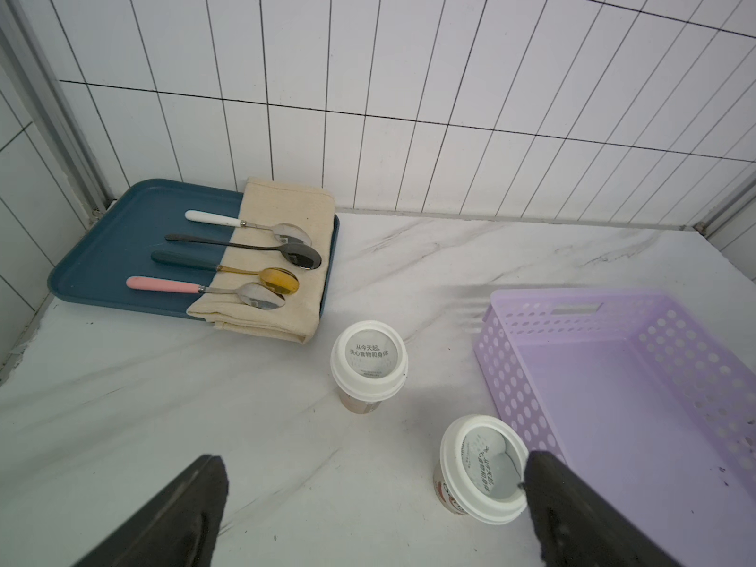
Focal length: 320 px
Comparing the white-lidded yogurt cup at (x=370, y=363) and the beige woven cloth at (x=301, y=205), the object at the smaller distance from the gripper's fingertips is the white-lidded yogurt cup.
Carrying the lilac basket at (x=619, y=388) to the beige woven cloth at (x=301, y=205) means a horizontal move to the left in the frame.
direction to move the white-lidded yogurt cup to reach the dark blue tray at (x=112, y=254), left or right: left
The way the lilac basket at (x=619, y=388) must go, vertically in the frame, to land at the dark blue tray at (x=112, y=254) is up.
